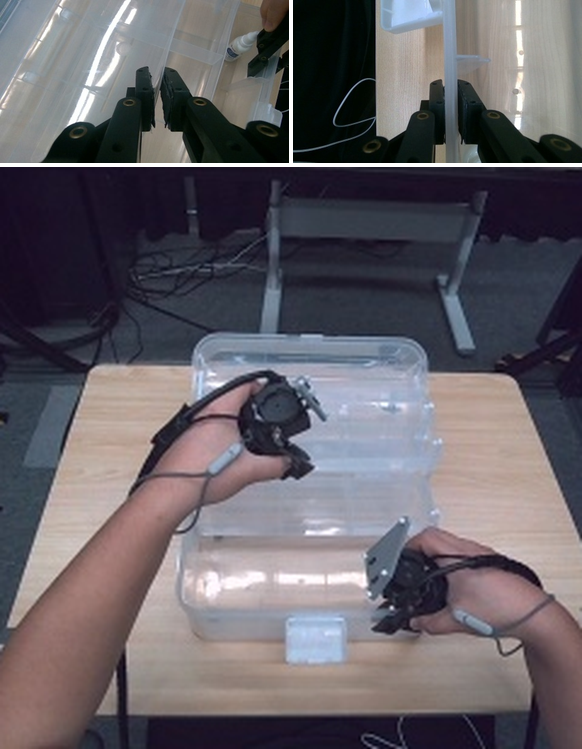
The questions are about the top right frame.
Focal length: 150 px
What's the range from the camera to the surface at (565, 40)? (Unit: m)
About 0.160 metres from the camera.
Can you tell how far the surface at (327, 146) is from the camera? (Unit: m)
I'd estimate 0.196 metres.
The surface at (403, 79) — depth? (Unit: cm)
17.2 centimetres or so.
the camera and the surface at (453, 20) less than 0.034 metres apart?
no
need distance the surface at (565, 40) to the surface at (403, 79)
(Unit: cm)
About 18.4 centimetres apart.
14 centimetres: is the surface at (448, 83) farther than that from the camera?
no
